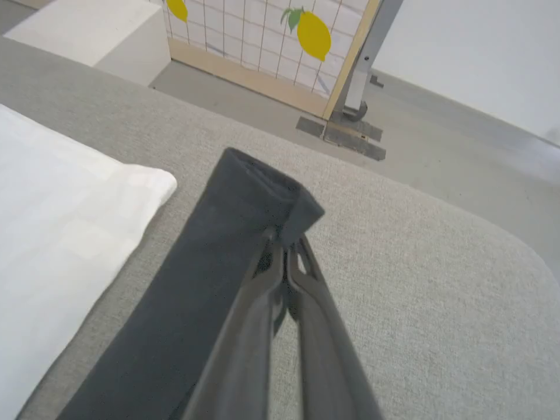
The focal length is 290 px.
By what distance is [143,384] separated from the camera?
0.147 meters

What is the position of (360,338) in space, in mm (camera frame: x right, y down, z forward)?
(52, 83, 187)

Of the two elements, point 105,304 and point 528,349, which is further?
point 528,349

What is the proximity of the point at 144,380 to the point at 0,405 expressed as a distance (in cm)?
7.0

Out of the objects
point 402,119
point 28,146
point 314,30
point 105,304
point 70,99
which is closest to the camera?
point 105,304

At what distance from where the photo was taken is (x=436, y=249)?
0.783ft

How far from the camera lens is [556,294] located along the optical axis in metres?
0.248

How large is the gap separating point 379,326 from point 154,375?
14.0 cm

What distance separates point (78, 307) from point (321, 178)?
0.648ft

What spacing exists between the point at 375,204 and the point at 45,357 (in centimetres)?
24.6

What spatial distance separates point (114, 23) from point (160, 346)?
0.765 meters

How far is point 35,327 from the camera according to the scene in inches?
5.86

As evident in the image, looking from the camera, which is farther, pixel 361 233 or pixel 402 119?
pixel 402 119

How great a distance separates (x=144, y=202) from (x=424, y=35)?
84.4 cm

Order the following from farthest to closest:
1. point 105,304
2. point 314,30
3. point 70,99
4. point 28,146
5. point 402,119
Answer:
point 402,119
point 314,30
point 70,99
point 28,146
point 105,304

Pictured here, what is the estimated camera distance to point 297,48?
0.669 m

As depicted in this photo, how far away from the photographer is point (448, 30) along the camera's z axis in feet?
2.328

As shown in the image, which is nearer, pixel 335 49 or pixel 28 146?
pixel 28 146

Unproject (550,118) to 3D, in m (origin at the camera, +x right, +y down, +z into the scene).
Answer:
(0.765, -0.260, 0.797)

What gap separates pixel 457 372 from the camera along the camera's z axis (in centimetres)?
18.9

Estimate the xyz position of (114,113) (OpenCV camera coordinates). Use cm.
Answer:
(-14.3, -8.3, 24.1)

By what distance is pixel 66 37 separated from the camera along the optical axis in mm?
587

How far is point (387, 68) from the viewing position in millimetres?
838
